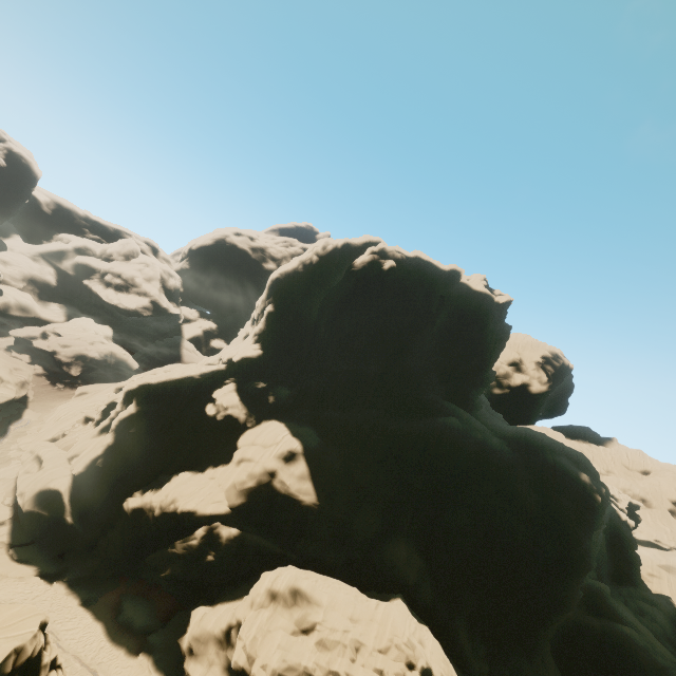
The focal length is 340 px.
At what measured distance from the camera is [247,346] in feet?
137

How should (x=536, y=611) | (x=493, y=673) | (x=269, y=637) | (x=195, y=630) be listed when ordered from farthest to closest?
(x=536, y=611)
(x=493, y=673)
(x=195, y=630)
(x=269, y=637)

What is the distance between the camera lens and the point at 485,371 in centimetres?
4734

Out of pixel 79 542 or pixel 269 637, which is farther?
pixel 79 542

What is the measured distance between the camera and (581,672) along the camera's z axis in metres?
30.7

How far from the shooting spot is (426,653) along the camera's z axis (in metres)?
21.0

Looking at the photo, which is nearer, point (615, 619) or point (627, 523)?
point (615, 619)

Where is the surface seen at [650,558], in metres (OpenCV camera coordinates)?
(56.73, 40.03, 61.44)

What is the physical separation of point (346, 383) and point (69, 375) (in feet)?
165

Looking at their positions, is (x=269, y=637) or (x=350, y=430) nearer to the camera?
(x=269, y=637)

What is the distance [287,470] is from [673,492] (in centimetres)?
8993

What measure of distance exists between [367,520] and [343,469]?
502 cm

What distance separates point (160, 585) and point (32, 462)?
19.5 m

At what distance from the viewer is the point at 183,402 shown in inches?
1462

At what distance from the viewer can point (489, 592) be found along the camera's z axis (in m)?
30.0

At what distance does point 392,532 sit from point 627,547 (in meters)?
36.1

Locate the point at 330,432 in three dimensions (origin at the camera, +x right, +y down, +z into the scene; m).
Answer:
(-0.88, 10.48, 37.47)

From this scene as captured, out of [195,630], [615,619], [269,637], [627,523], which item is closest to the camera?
[269,637]

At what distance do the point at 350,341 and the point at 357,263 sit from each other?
375 inches

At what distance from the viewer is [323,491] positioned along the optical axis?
3170 cm

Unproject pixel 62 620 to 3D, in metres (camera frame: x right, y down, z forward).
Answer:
(-21.36, 21.93, 26.23)

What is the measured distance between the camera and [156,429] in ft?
116

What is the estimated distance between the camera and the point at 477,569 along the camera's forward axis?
29641mm
